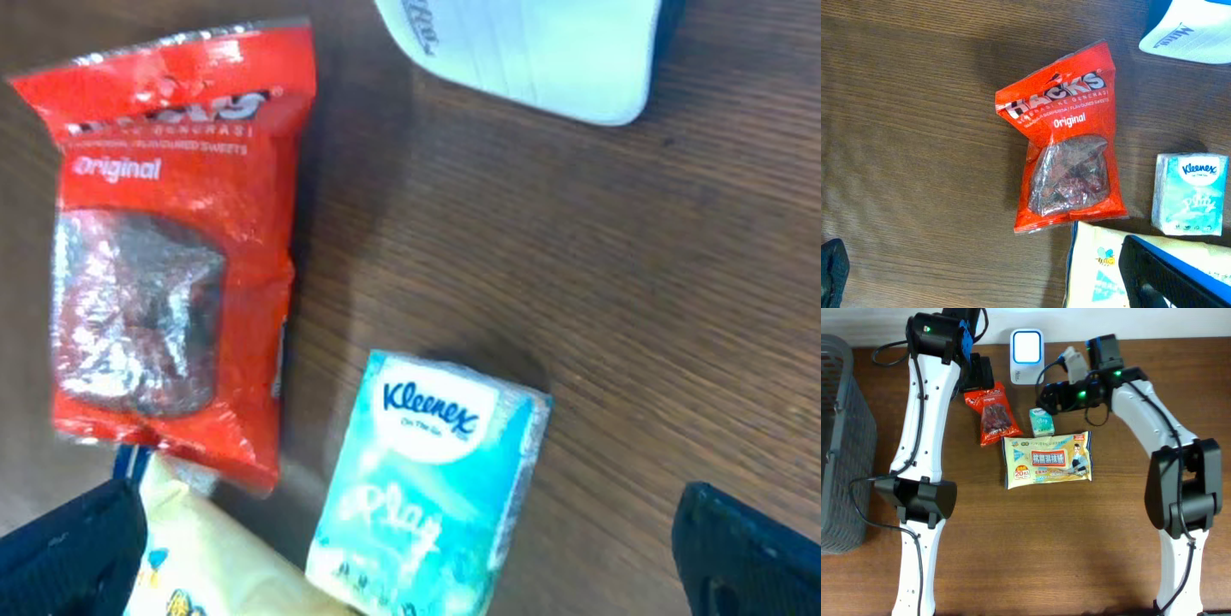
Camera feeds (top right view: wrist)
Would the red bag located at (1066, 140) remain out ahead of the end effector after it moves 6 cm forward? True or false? True.
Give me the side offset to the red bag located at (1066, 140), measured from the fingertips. 6.7 cm right, approximately.
